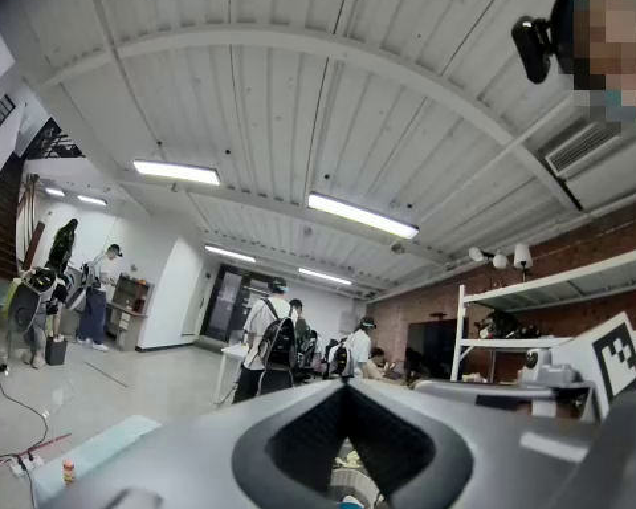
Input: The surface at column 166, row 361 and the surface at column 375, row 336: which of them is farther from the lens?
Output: I think the surface at column 375, row 336.
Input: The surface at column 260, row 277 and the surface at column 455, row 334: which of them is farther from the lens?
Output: I think the surface at column 260, row 277.
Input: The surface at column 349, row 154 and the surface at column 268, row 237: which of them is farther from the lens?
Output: I think the surface at column 268, row 237.
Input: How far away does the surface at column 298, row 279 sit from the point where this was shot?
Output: Approximately 5.21 metres.
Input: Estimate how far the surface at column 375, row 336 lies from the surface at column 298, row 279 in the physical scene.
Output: It's about 2.52 metres.
